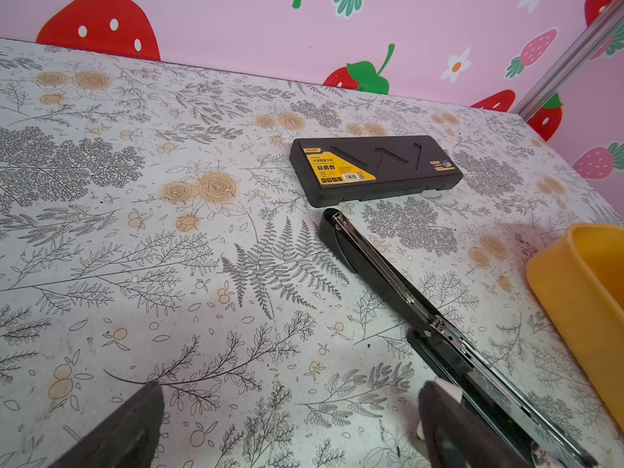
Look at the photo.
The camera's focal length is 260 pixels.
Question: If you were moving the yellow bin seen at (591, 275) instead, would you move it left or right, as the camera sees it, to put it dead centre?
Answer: Left

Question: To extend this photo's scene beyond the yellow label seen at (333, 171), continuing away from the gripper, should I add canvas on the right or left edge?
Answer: Right

